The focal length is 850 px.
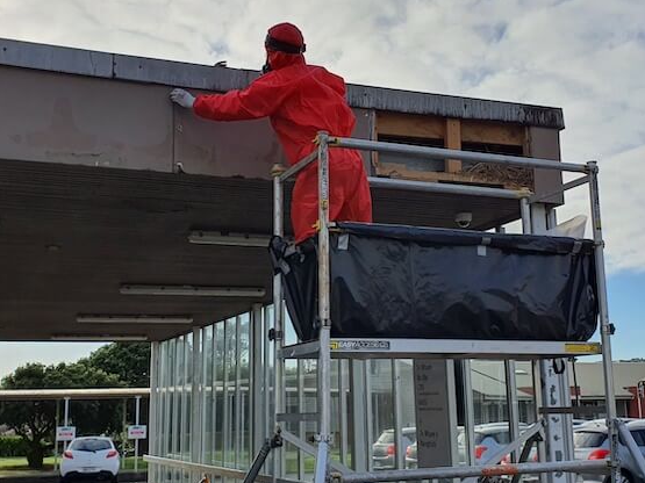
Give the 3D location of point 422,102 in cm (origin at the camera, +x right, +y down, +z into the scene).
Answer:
(73, -101, 618)

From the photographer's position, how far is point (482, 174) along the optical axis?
20.3ft

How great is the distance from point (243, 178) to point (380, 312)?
5.97 feet

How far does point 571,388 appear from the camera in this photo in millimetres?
5621

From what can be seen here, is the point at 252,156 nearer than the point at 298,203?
No

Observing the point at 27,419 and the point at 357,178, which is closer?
the point at 357,178

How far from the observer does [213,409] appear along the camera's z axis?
1454 centimetres

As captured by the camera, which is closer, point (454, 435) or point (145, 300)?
point (454, 435)

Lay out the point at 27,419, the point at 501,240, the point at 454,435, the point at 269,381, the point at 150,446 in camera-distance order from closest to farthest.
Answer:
the point at 501,240, the point at 454,435, the point at 269,381, the point at 150,446, the point at 27,419

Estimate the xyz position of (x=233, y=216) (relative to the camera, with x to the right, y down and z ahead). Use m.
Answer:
(-0.74, -0.21, 7.12)

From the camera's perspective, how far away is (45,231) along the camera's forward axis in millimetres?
7537

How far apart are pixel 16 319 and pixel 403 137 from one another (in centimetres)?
1002

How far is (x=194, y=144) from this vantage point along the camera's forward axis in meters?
5.60

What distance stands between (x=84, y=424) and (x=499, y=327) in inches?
1379

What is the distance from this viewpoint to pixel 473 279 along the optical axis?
14.8 ft

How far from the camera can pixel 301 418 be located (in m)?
4.44

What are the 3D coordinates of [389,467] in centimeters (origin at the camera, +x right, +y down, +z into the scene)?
(72, 240, 919)

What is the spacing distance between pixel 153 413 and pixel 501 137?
1477 cm

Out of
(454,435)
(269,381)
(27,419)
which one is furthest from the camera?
(27,419)

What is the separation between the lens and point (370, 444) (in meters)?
8.64

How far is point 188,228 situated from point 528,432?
3.71 m

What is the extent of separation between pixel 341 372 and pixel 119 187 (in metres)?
3.74

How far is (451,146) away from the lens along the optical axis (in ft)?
20.5
